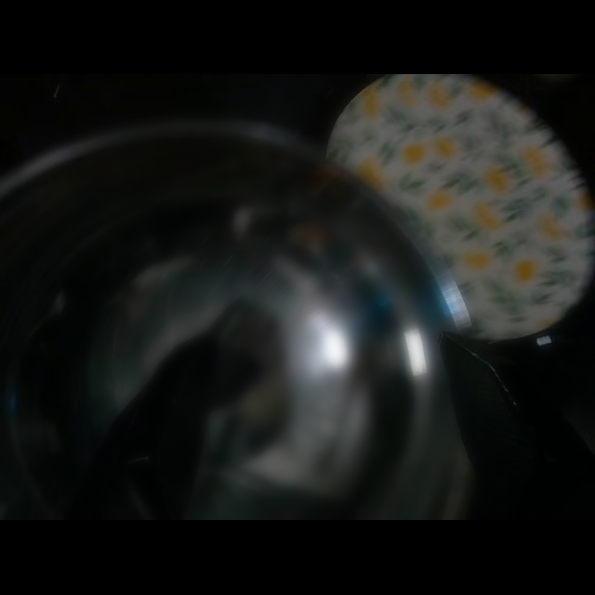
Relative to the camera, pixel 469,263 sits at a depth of 0.236 m.
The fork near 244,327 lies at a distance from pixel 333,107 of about 0.178 m.
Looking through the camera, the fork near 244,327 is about 0.168 m away.
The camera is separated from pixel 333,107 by 0.261 m.
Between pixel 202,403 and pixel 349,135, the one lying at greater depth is pixel 349,135.
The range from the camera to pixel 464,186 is 0.257 m.
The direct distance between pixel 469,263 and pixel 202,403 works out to 0.201 m.
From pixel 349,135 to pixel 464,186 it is 0.088 m.
